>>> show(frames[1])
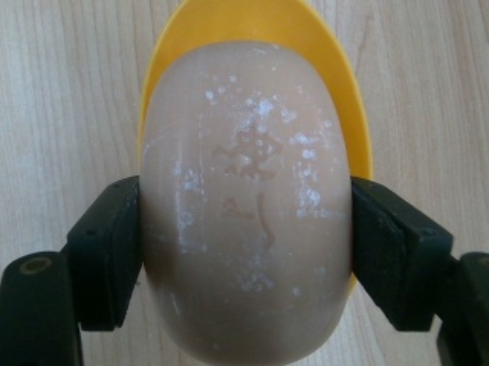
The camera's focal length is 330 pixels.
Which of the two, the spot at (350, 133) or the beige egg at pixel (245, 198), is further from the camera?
Between the spot at (350, 133) and the beige egg at pixel (245, 198), the object deeper in the scene is the spot at (350, 133).
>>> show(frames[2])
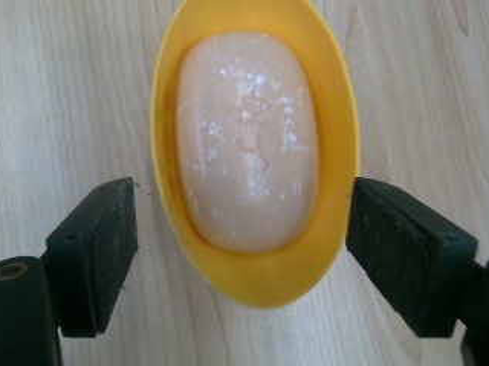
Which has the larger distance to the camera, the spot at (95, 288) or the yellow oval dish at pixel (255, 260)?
Of the spot at (95, 288) and the yellow oval dish at pixel (255, 260), the one farther from the camera is the yellow oval dish at pixel (255, 260).
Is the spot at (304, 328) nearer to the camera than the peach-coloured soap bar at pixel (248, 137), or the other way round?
Weighing the peach-coloured soap bar at pixel (248, 137) against the spot at (304, 328) for camera distance, the nearer is the peach-coloured soap bar at pixel (248, 137).
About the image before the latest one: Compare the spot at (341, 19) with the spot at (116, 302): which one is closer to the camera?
The nearer to the camera, of the spot at (341, 19) and the spot at (116, 302), is the spot at (116, 302).
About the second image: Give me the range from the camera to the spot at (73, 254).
The depth of the spot at (73, 254) is 63 mm.
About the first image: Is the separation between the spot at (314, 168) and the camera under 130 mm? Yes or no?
Yes
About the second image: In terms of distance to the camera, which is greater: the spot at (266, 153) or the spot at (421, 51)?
Ranking the spot at (266, 153) and the spot at (421, 51) by depth, the farther comes out as the spot at (421, 51).
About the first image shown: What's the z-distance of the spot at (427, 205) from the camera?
The camera sees the spot at (427, 205) at a depth of 165 mm.
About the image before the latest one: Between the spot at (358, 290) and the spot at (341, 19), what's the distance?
A string stretched from the spot at (358, 290) to the spot at (341, 19) would measure 131 mm.
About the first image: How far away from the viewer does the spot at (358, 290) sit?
The distance from the camera to the spot at (358, 290) is 162 mm.
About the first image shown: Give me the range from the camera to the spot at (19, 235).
The camera depth at the spot at (19, 235) is 155 mm.
